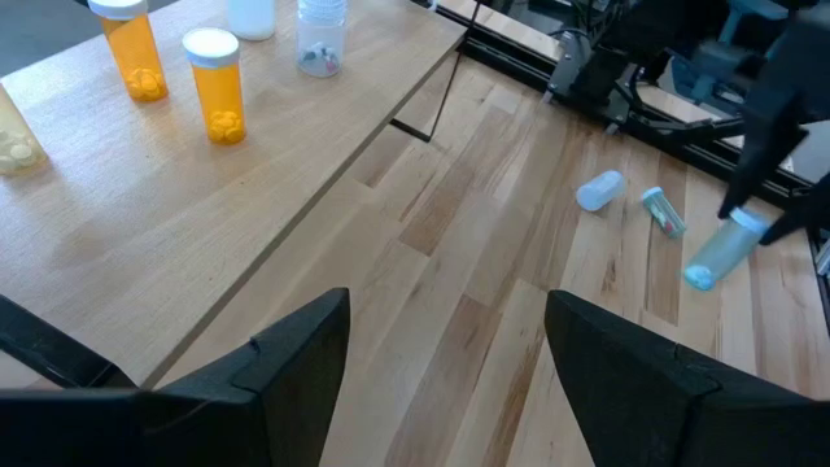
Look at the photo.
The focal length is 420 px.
### From the camera's perspective, is 'to the left of the pale yellow bottle located at [21, 151]' a wrong description of where the small yellow bottle located at [212, 44] is?
yes

### Scanning upward from the bottom edge of the image, which of the pale yellow bottle located at [21, 151] or the small yellow bottle located at [212, 44] do you hit first?
the pale yellow bottle

### For someone opposite the camera, to bring the pale yellow bottle located at [21, 151] closer to the small yellow bottle located at [212, 44], should I say move it to your right or left?
left

